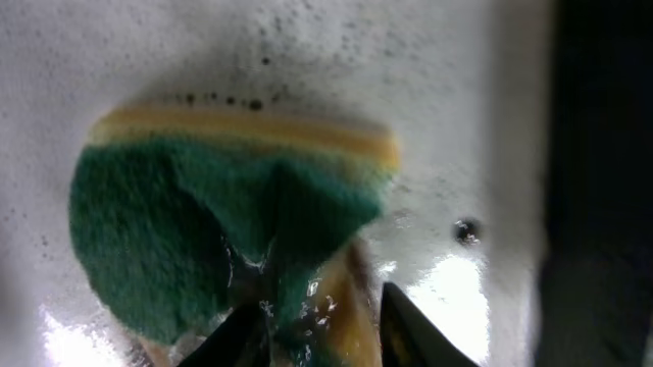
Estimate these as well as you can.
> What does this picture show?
A close-up of a folded or bent green-and-yellow sponge on a pale, speckled surface, with dark gripper tips at the bottom edge.
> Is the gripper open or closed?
The gripper is open, with a gap between its tips.
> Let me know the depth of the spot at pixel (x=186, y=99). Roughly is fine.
0.09 m
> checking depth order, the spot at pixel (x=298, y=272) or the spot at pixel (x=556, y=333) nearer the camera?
the spot at pixel (x=298, y=272)
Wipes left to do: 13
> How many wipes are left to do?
13 wipes
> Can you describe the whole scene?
A green-and-yellow sponge lies on a pale, shiny surface dotted with dark specks. Two dark gripper tips reach in from the bottom edge, over the lower part of the sponge. A black area runs down the right side, and bright reflections show on the surface near the bottom.
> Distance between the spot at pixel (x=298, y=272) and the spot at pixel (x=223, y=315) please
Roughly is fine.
0.02 m
